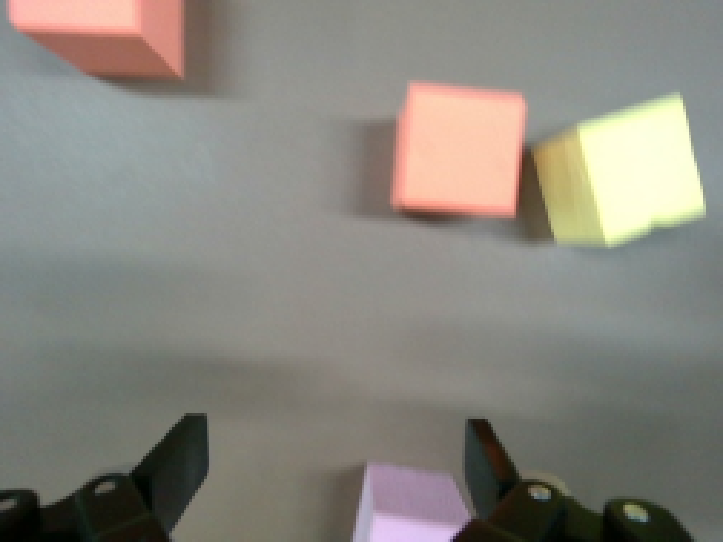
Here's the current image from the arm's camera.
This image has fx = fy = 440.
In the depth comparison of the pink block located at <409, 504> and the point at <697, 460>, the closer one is the pink block located at <409, 504>.
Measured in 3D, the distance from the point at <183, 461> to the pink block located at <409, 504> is 17.8 cm.
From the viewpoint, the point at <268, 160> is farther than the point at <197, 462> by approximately 13.7 cm.
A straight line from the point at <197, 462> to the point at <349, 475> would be 18.1 cm long.
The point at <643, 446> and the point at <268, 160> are 32.4 cm apart.
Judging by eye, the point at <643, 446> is 30.7 cm from the camera.
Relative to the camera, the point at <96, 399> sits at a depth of 28.7 cm.
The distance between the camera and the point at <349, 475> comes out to 30.0 cm.
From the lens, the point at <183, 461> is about 13.0 cm away.
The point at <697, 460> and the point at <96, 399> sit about 41.8 cm from each other.
